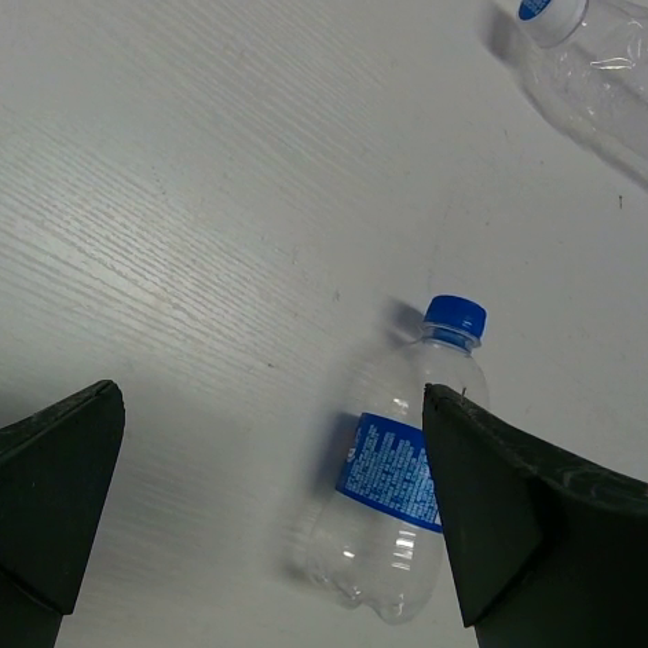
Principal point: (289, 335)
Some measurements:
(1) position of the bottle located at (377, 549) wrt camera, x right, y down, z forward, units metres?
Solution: [0.040, 0.097, 0.244]
